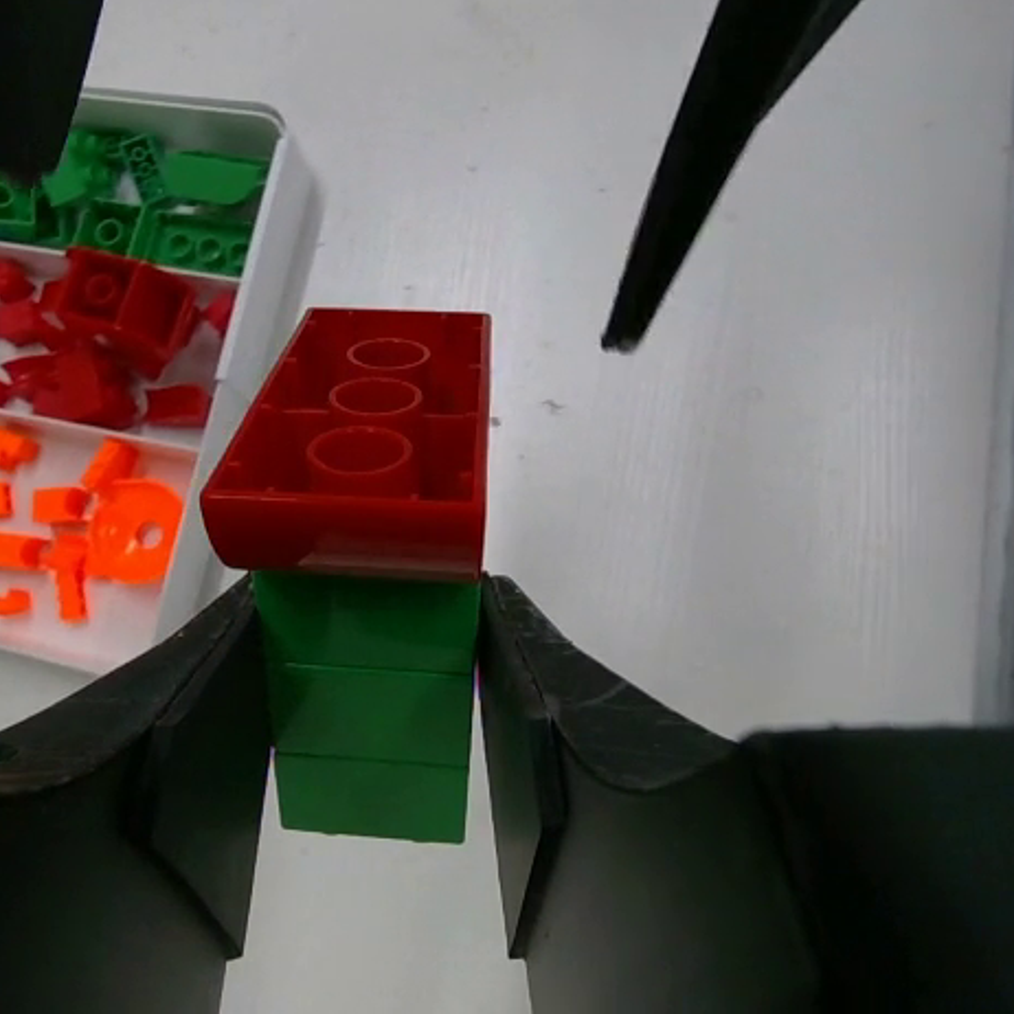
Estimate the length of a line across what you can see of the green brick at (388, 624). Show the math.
Real size: about 3.1 cm
Edge pixels: (261, 616), (476, 630)
Apparent size = sqrt((476 - 261)^2 + (630 - 616)^2) = 215 px
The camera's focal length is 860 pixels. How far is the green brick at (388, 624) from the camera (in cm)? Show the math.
Depth = focal length * real size / apparent size = 860 * 3.1 / 215 = 12.4 cm
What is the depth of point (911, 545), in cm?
35.4
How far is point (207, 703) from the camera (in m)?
0.095
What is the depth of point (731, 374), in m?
0.380
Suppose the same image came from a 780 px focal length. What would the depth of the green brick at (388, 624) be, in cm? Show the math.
Depth = focal length * real size / apparent size = 780 * 3.1 / 215 = 11.2 cm
